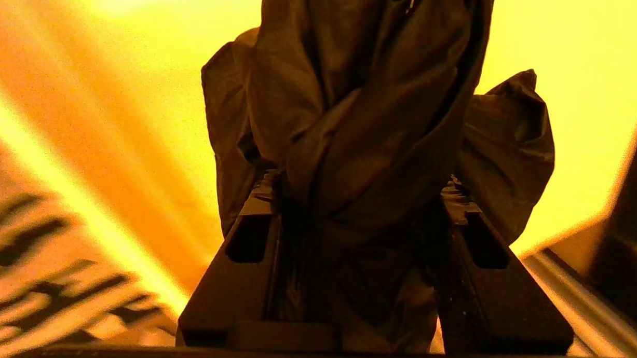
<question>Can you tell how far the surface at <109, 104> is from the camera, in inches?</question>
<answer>11.2 in</answer>
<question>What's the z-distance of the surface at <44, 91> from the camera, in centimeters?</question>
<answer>23.4 cm</answer>
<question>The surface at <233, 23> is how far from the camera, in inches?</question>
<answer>11.3 in</answer>
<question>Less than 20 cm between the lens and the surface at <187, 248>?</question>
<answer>no</answer>
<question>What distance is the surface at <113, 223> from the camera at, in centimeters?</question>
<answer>24.6 cm</answer>
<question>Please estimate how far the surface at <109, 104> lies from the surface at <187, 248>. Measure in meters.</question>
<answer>0.155 m</answer>
